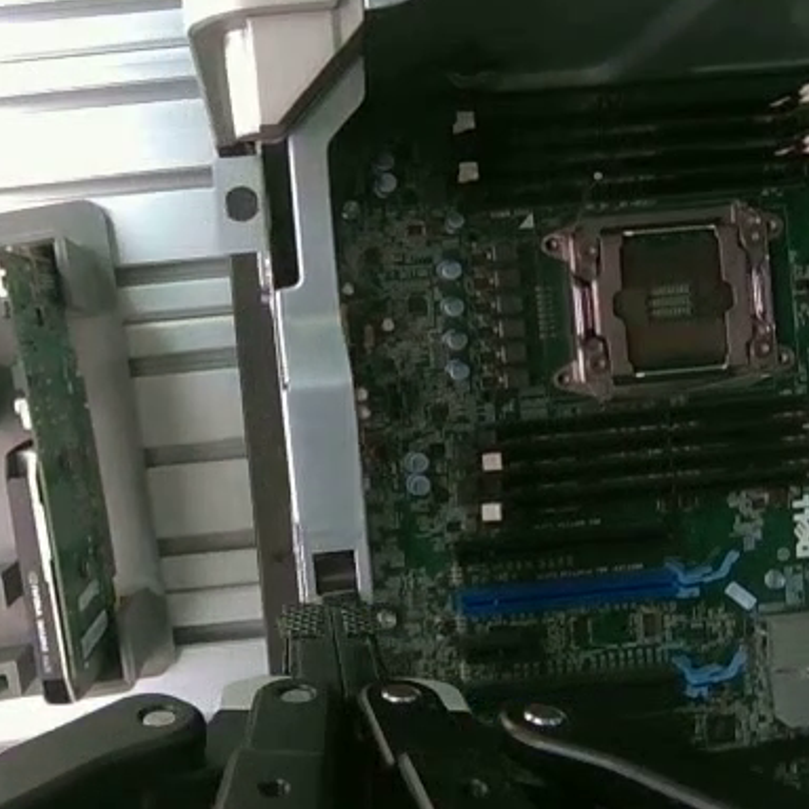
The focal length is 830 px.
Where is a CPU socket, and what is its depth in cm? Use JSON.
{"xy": [673, 287], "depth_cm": 34.3}
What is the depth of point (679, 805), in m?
0.08
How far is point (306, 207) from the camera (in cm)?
21.0
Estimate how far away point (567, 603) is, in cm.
34.2
